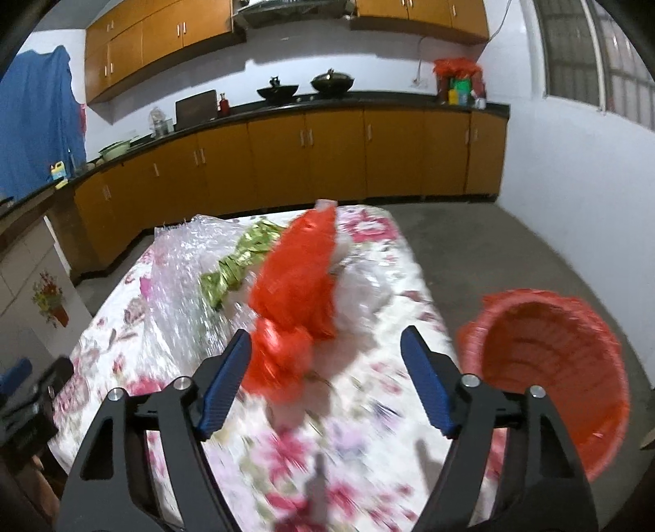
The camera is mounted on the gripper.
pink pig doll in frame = false
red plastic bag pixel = column 299, row 295
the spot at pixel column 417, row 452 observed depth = 15.5 cm
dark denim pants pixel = not visible
